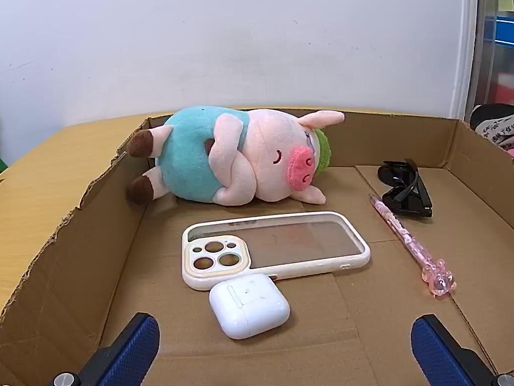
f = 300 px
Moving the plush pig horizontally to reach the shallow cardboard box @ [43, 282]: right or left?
Left.
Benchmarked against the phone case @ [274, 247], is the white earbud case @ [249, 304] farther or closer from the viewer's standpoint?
Closer.
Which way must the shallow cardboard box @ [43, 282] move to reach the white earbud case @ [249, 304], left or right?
Right.
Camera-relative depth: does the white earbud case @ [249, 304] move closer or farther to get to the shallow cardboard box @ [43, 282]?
Closer.
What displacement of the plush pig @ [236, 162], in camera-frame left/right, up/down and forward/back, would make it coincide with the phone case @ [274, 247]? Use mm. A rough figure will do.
Right: 35 mm, then down: 75 mm, then back: 14 mm.
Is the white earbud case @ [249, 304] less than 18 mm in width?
No.
